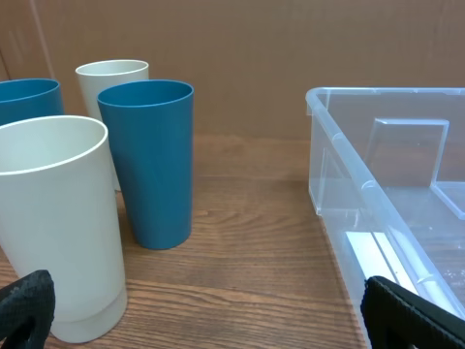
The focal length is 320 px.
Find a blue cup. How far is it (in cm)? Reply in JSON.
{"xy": [146, 107], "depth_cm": 25.5}
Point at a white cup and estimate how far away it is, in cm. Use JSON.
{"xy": [37, 179], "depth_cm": 17.1}
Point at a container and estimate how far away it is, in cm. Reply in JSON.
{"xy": [416, 155], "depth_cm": 41.1}
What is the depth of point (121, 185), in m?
0.318
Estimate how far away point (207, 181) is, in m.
0.471
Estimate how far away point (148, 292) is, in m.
0.297
